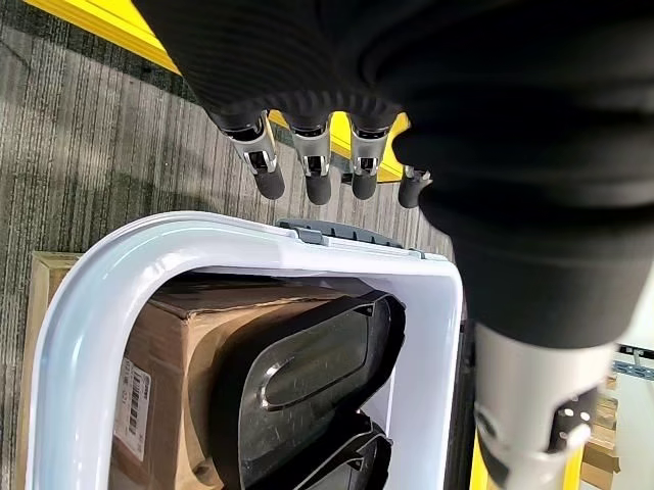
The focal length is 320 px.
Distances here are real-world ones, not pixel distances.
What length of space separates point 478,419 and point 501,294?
4.4 cm

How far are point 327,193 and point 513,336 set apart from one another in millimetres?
143

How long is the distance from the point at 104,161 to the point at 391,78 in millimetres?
524

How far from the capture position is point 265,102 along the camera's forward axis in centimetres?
8.9

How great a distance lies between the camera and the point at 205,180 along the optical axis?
0.564 meters

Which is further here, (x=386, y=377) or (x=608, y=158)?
(x=386, y=377)

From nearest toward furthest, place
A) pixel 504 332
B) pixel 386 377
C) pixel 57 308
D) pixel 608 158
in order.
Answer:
pixel 608 158 → pixel 504 332 → pixel 57 308 → pixel 386 377

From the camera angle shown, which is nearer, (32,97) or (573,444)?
(573,444)

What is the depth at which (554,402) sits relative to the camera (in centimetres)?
7.0

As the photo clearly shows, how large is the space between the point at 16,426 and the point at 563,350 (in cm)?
60.8

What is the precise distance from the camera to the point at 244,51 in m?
0.071

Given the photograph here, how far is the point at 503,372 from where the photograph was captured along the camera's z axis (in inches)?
2.89

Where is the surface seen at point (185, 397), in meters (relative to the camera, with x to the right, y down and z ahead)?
(-0.087, 0.079, 0.190)

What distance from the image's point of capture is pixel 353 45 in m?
0.062

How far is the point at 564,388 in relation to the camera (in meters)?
0.068

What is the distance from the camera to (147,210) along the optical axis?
1.643 feet

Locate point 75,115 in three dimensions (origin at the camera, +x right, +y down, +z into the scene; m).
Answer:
(-0.341, -0.196, 0.422)

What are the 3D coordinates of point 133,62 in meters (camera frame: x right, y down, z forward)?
(-0.290, -0.292, 0.464)

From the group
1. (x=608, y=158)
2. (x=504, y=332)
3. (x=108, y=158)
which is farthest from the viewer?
(x=108, y=158)

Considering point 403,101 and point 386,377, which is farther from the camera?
point 386,377

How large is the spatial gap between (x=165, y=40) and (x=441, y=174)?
70 millimetres

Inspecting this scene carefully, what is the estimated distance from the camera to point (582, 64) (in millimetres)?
44

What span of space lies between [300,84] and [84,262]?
0.117 metres
